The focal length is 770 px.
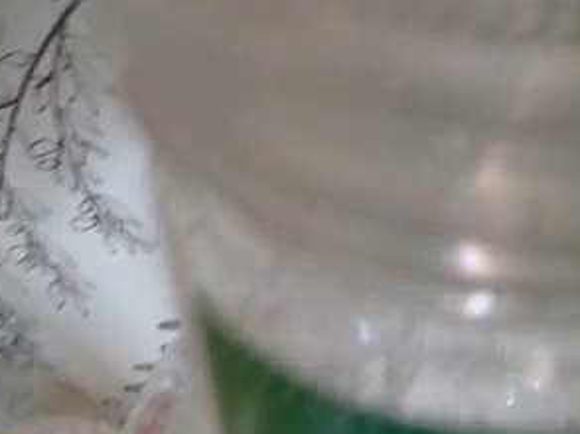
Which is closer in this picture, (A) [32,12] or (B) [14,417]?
(A) [32,12]

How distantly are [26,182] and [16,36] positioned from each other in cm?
2.9

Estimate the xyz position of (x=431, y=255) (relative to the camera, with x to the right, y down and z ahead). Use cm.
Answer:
(1.6, 0.4, 8.5)

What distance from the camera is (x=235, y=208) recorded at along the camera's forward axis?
10.0 cm

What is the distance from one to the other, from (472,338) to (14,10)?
0.07 meters

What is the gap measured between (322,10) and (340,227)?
26 millimetres

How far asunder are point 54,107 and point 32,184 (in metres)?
0.02

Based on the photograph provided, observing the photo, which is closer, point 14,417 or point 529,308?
point 529,308

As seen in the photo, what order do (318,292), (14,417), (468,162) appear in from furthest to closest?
1. (14,417)
2. (318,292)
3. (468,162)

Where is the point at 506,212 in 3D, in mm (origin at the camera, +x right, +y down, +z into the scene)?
(22, 0, 78)

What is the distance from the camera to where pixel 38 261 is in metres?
0.14

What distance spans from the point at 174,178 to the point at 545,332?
52 mm

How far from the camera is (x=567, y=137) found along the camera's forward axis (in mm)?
71

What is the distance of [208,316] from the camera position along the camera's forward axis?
0.12 metres

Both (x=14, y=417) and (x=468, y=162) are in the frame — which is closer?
(x=468, y=162)

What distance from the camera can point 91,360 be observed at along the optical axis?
0.15 m

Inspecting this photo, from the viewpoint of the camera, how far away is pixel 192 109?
0.311 ft

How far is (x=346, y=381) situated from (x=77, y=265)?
2.20 inches

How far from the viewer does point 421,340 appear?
0.302 feet

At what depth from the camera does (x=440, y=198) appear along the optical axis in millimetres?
81

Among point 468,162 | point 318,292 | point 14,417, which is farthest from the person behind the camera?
point 14,417

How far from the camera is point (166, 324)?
0.13m

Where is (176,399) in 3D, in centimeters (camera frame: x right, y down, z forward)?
(-1.9, 3.2, 14.0)
